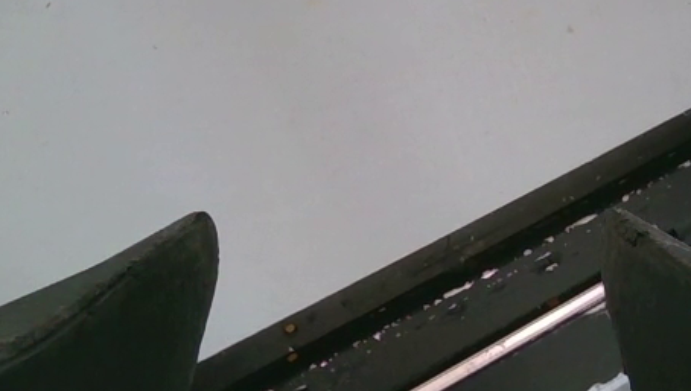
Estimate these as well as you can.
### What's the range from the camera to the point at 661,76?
42.8 cm.

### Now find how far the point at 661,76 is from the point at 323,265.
26.3 cm.

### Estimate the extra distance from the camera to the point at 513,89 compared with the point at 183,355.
27.8 cm.

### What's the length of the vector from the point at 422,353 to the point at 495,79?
18.4 cm.

